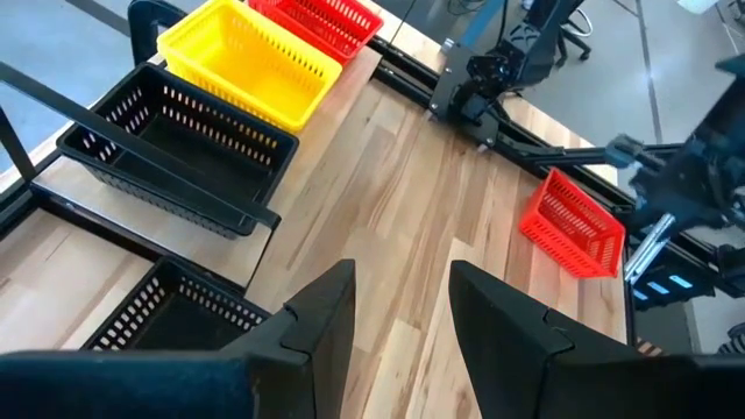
Operator: In photo terms, if a rope tied to the yellow basket near (228,50) is pulled leftwards, does the yellow basket near (228,50) move away from the centre or toward the centre?
1: toward the centre
2: away from the centre
Robot: 2
Operator: Where would the yellow basket near (228,50) land, top or bottom, once the image is given a quarter-turn clockwise?
1: top
2: bottom
Robot: 1
